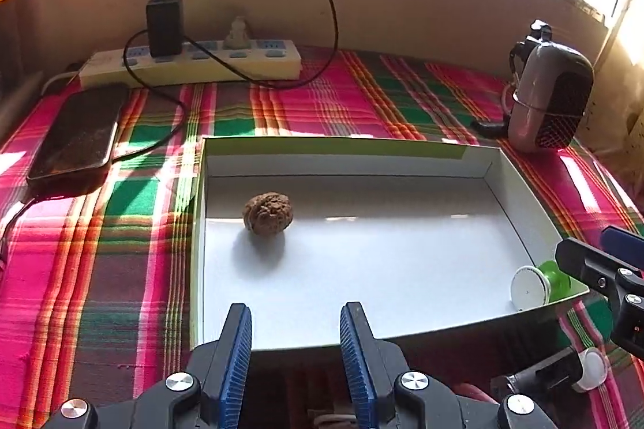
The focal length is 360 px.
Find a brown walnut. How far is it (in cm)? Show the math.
Pixel: (267, 213)
Edge pixels: (243, 221), (292, 209)
Apparent size = sqrt((292 - 243)^2 + (221 - 209)^2) = 50 px
True size: about 2.9 cm
Distance = focal length * true size / apparent size = 360 * 2.9 / 50 = 20.9 cm
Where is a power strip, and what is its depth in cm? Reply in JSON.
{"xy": [191, 61], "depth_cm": 34.7}
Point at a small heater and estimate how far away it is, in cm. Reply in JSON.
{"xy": [551, 98], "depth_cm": 27.7}
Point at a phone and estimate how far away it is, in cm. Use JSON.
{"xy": [78, 136], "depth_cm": 25.9}
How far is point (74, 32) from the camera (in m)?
0.38
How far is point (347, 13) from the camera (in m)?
0.44
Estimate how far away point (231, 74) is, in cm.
36.1
